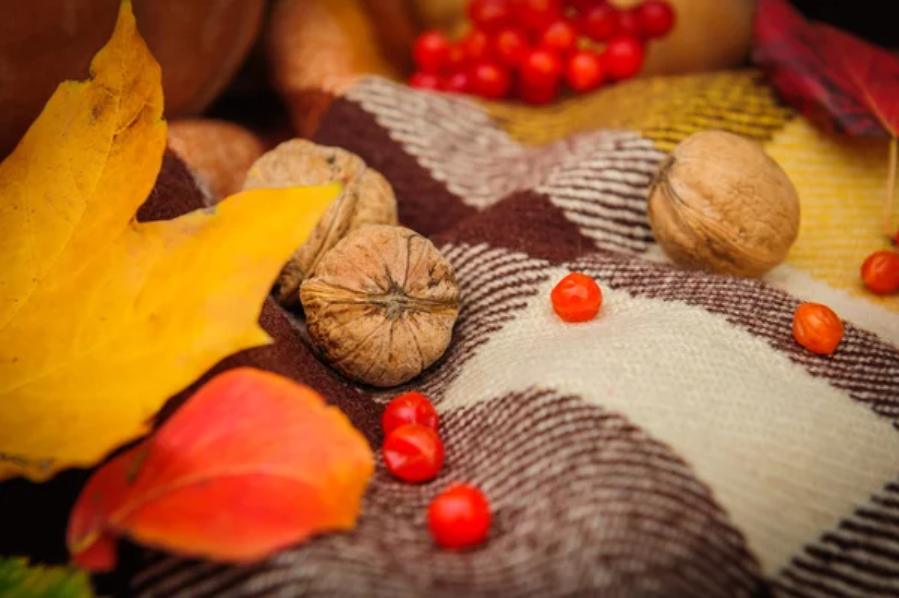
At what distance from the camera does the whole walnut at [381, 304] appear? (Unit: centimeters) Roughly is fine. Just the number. 28
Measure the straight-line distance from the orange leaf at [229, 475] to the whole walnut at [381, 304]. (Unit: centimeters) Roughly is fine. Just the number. 7
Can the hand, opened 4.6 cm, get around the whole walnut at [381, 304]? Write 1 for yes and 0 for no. 1
